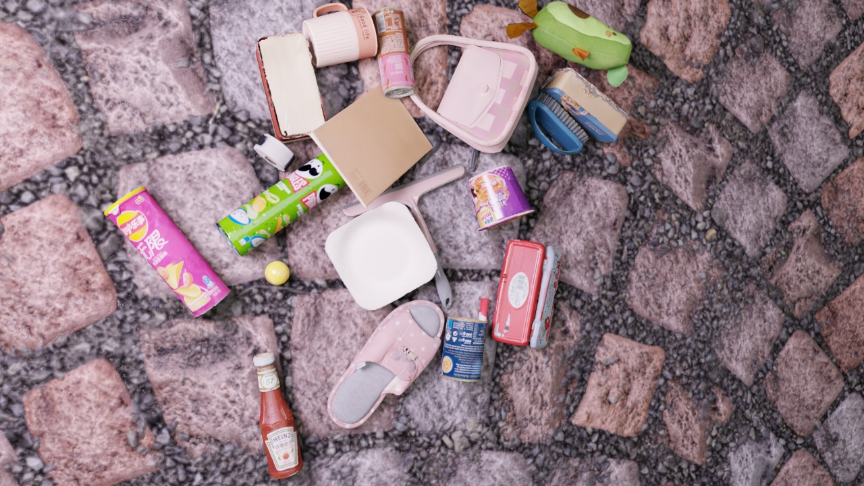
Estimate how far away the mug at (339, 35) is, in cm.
105.7
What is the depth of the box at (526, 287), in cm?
120.6
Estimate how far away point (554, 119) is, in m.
1.182
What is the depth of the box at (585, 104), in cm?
121.3
